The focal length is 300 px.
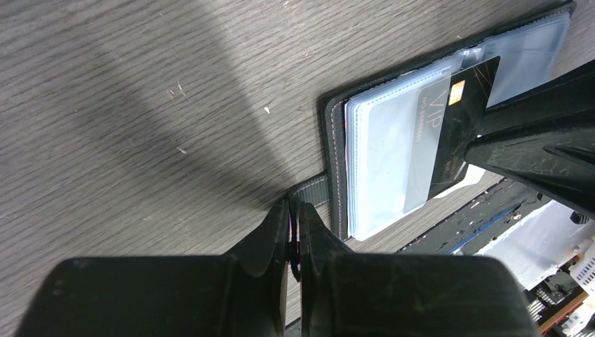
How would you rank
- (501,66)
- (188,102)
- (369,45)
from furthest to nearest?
(501,66), (369,45), (188,102)

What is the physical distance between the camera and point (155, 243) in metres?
0.128

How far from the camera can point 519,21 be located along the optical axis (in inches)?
6.05

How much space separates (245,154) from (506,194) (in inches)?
10.90

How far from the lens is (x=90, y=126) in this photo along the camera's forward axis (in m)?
0.092

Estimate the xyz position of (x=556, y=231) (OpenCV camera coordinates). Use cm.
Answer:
(40.6, 9.7, 46.9)

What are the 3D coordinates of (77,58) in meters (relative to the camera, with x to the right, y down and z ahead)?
(-0.060, -0.030, 0.081)

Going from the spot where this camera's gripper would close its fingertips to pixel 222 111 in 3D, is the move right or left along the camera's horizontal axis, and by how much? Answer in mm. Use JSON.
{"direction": "left", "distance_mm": 24}

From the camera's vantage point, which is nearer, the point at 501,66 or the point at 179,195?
the point at 179,195

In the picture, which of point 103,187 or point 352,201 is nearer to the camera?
point 103,187

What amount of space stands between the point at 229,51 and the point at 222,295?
8.2 cm

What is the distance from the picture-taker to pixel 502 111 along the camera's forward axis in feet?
0.543

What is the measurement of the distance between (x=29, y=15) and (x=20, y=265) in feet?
0.279

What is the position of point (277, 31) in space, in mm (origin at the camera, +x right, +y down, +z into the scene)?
(-7, -47, 102)

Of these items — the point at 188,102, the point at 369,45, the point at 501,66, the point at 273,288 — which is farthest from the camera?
the point at 501,66

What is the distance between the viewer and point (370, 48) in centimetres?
12.3

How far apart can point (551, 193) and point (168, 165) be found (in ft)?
0.583

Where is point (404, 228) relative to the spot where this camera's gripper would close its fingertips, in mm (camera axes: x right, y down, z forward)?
(84, 26, 80)

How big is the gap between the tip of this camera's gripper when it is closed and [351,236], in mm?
65

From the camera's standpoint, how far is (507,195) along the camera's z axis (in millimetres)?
289

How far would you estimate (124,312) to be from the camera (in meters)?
0.030

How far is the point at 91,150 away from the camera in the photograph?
0.096 meters

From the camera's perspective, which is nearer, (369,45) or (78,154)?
(78,154)

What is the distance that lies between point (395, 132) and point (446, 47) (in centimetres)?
4.7

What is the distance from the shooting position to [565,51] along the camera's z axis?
0.194 meters

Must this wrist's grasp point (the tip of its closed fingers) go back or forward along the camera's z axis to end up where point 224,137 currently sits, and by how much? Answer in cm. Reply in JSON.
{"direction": "back", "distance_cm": 3.4}
